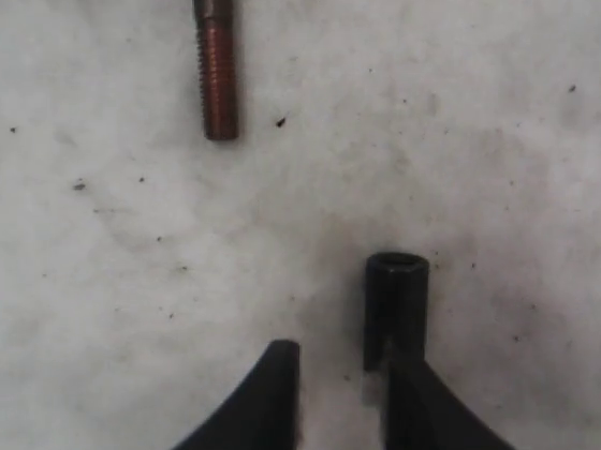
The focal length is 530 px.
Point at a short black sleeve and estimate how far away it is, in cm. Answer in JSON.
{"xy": [395, 305], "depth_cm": 14.4}
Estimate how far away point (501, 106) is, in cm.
15.2
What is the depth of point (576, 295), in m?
0.167
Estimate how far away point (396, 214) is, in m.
0.154
